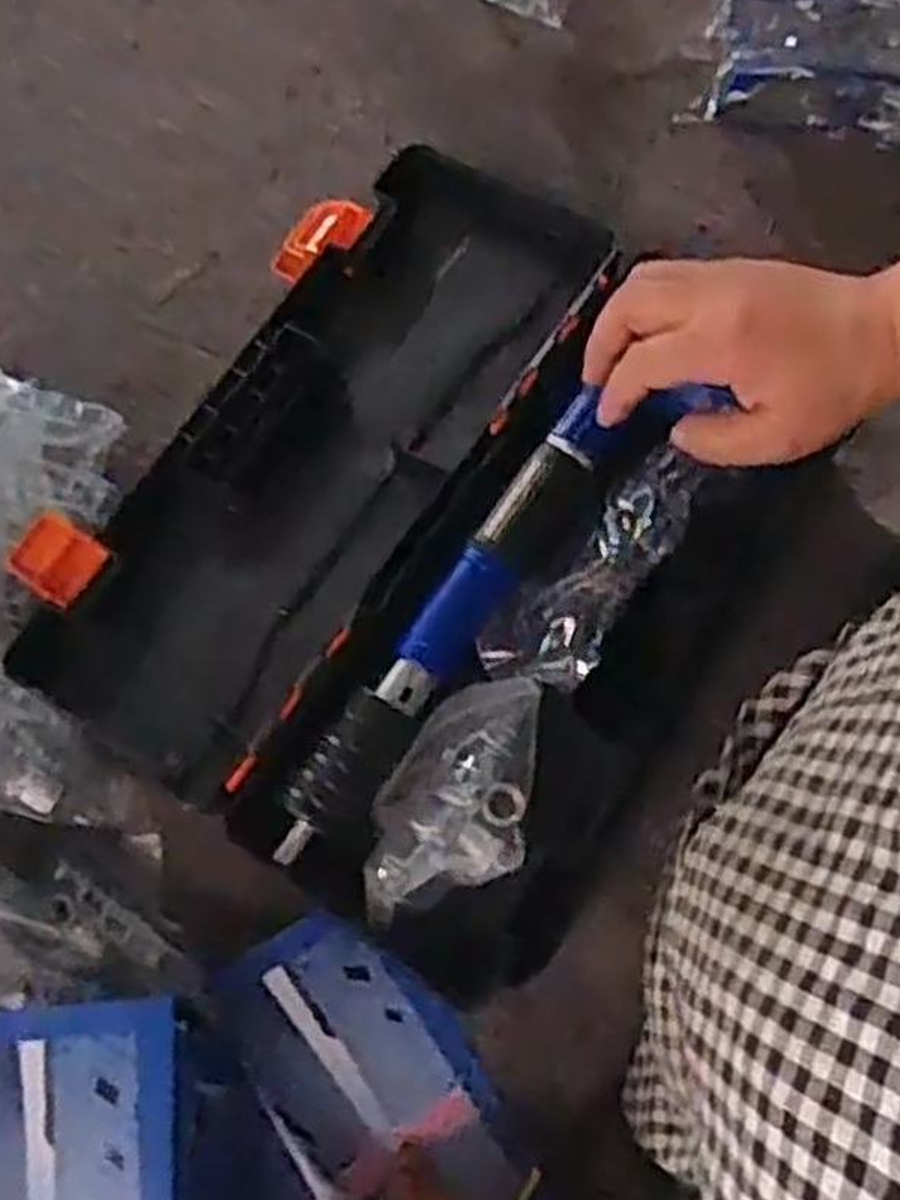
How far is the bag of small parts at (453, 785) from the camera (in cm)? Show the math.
Endpoints: (537, 680), (374, 921)
Actual size ≈ 12.5 cm
Apparent size = sqrt((537 - 374)^2 + (921 - 680)^2) = 291 px
Focal length ≈ 1140 px
Distance = focal length * actual size / apparent size = 1140 * 12.5 / 291 = 49.0 cm
